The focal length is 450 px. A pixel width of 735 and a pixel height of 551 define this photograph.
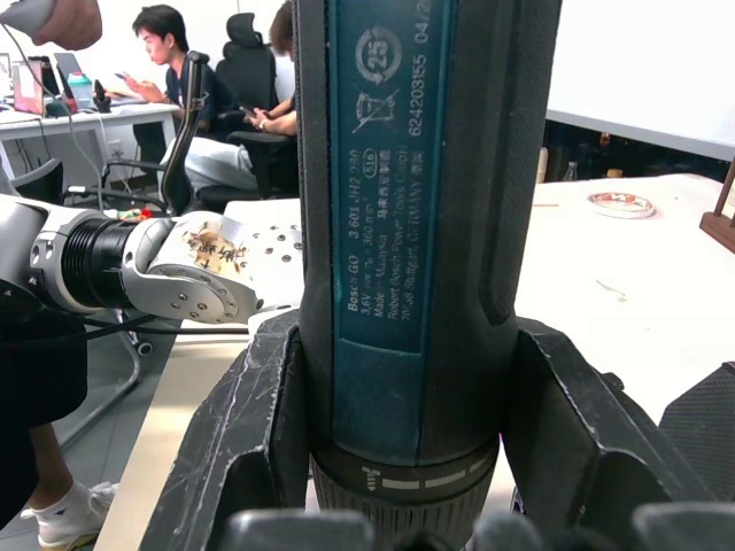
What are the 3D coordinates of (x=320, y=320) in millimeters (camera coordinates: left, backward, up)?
(7, -69, -7)

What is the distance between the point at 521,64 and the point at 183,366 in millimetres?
321

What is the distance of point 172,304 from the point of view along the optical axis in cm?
26.1

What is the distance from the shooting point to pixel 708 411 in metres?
0.130

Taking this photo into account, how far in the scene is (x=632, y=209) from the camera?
2.015 feet

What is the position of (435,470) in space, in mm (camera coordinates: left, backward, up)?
(-11, -74, -33)

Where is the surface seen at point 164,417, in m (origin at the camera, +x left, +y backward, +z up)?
(0.127, -0.279, -0.091)

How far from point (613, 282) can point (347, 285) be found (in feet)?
1.440

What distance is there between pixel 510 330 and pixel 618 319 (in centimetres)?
35.7

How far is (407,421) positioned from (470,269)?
2.6cm

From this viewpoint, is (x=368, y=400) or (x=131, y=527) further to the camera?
(x=131, y=527)

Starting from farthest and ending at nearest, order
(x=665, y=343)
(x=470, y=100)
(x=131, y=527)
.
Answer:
(x=665, y=343)
(x=131, y=527)
(x=470, y=100)

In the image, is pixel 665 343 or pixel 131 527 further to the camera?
pixel 665 343

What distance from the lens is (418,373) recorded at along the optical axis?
0.219 ft

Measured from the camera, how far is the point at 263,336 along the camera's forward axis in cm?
7.6

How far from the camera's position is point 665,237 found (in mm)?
537

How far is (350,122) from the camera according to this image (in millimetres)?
59

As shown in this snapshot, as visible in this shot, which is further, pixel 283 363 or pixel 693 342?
pixel 693 342

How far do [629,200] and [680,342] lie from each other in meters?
0.368

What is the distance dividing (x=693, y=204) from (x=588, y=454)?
2.388 ft

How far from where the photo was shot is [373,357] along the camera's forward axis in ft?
0.220

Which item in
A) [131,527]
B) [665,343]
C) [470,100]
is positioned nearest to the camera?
[470,100]

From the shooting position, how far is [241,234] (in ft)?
0.845
